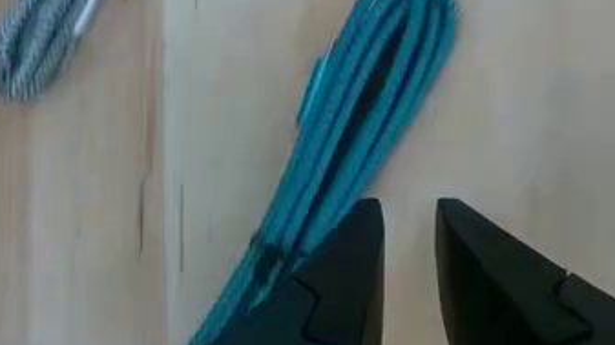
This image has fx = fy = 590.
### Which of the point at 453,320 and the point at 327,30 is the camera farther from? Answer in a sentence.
The point at 327,30 is further away.

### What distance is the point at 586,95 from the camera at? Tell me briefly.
Around 0.136 m.

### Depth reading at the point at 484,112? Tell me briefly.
About 0.144 m.

